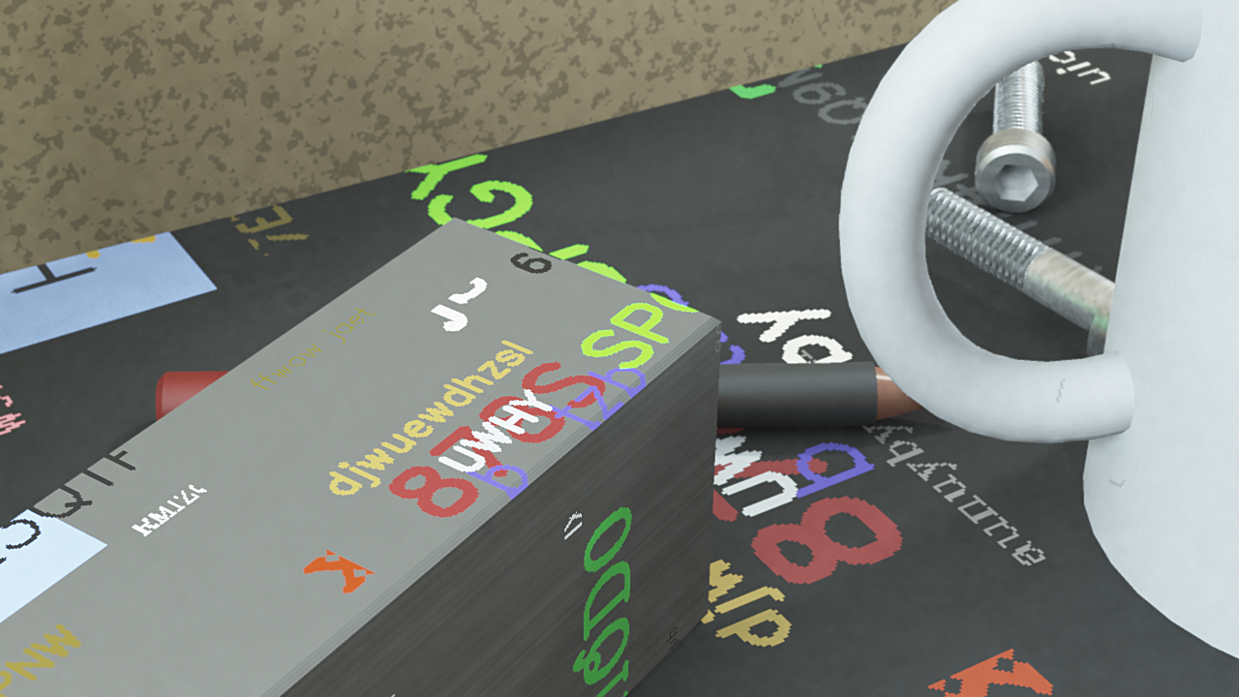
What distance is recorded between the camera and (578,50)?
0.367 meters

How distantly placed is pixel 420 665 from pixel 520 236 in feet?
0.447

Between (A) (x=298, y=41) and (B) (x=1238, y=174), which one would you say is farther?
(A) (x=298, y=41)

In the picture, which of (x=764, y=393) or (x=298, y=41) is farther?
(x=298, y=41)

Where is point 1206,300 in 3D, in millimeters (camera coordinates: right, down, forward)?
(66, -5, 252)

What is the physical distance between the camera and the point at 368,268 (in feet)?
1.109

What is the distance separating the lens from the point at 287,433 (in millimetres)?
230

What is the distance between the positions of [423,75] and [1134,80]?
0.126 meters

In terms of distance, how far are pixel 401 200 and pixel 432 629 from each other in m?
0.146

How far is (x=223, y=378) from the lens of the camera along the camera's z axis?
23.8cm

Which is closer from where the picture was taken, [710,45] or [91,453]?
[91,453]

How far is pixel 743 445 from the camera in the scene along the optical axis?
0.303 metres

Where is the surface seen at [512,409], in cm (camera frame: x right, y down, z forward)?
(-1.1, 0.6, 23.4)

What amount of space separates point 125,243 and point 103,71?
0.097 ft

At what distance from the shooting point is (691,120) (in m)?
0.377

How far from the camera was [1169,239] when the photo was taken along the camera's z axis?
0.256m

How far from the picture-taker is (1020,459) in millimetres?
301
